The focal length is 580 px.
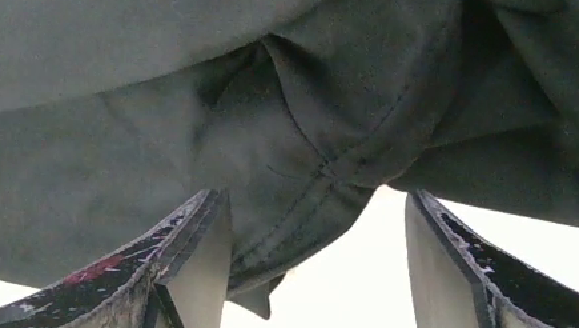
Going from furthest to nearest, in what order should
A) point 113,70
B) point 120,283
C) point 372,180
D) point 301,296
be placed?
point 301,296
point 113,70
point 372,180
point 120,283

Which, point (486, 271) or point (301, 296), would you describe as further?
point (301, 296)

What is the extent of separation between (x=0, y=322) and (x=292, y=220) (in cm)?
9.1

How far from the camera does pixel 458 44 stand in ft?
0.463

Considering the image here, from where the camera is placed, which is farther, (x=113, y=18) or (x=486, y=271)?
(x=113, y=18)

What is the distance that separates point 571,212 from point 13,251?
0.200m

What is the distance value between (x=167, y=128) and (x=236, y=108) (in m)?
0.029

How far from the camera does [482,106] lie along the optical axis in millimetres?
155

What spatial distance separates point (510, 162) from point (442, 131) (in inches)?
0.93

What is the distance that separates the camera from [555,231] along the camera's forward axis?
167 millimetres

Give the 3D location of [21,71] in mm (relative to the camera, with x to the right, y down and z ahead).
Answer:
(-84, -29, 185)

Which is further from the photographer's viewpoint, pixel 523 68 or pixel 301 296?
pixel 301 296

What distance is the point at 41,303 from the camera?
81 millimetres

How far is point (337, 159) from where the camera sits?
0.146 m

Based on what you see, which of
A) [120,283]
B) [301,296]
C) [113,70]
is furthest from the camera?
[301,296]

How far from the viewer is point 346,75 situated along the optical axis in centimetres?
14.5

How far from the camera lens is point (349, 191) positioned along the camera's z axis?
15.2 centimetres

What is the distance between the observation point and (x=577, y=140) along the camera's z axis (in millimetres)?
153

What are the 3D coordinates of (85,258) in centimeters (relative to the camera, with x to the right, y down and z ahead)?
(-7.4, 3.4, 22.0)

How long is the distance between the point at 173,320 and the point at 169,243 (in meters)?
0.015

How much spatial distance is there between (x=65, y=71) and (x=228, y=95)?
0.052 m

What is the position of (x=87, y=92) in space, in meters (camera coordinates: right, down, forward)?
(-0.061, -0.022, 0.177)

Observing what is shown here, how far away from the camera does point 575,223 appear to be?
0.161m
